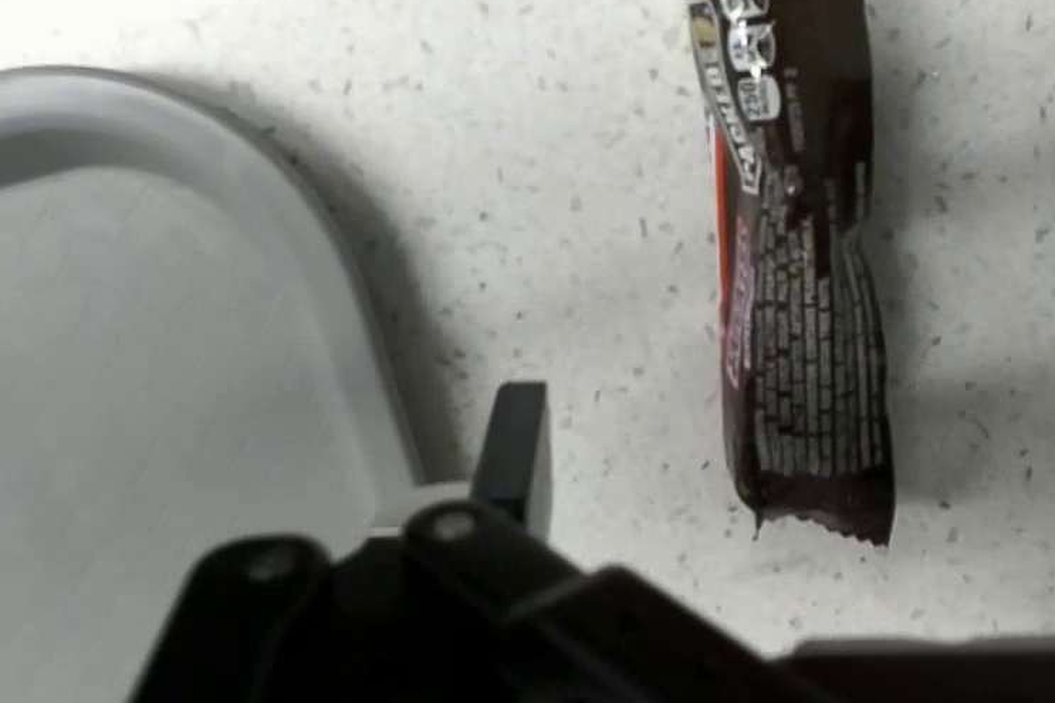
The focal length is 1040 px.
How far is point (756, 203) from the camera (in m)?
0.18
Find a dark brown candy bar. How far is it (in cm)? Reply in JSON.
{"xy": [802, 183], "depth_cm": 17.6}
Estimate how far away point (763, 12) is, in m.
0.17
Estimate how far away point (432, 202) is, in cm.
21.3
